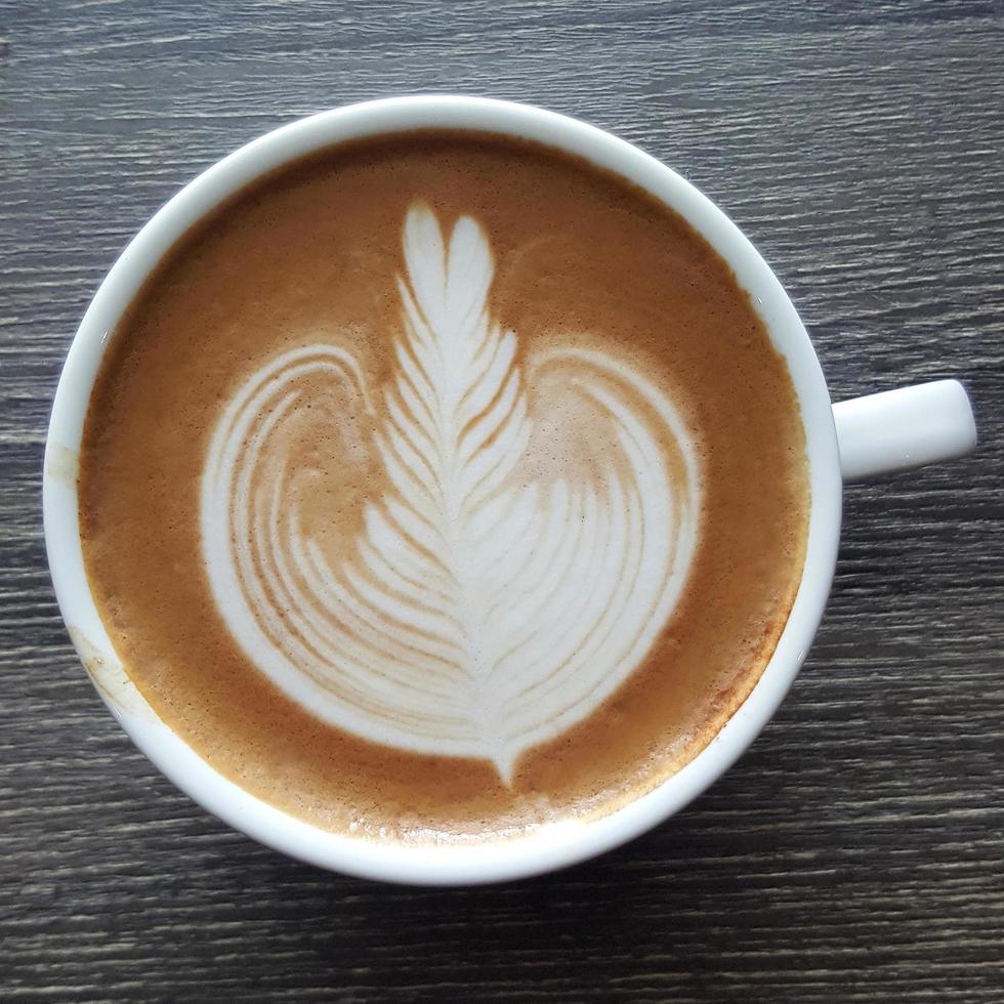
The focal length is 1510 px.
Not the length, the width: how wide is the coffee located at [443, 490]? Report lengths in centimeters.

9.3 centimeters

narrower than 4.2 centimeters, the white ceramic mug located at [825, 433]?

Nope

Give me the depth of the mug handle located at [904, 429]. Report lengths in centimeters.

20.3 centimeters

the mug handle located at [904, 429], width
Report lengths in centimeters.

1.1 centimeters

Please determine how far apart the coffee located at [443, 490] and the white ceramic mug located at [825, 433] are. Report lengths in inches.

2.0 inches

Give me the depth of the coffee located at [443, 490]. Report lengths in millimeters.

199 millimeters

